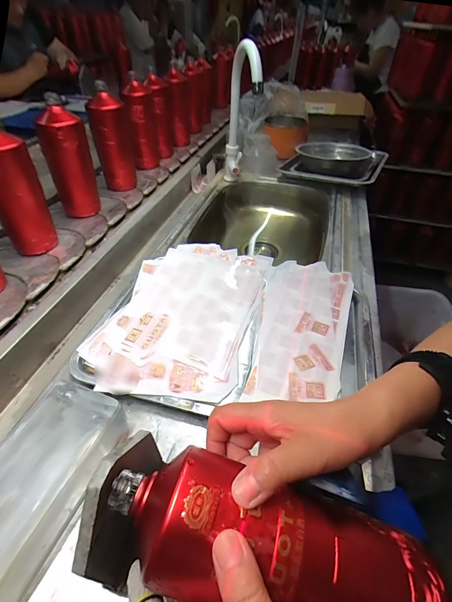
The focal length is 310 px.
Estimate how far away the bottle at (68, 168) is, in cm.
62.4
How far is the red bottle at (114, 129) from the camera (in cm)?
72.4
